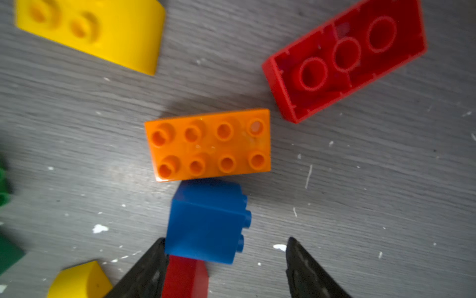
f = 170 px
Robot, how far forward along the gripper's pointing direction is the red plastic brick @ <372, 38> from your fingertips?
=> around 3.4 centimetres
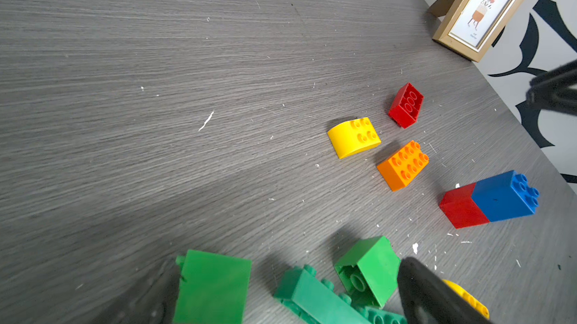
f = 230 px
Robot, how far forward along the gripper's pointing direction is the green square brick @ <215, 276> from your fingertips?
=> around 2.1 centimetres
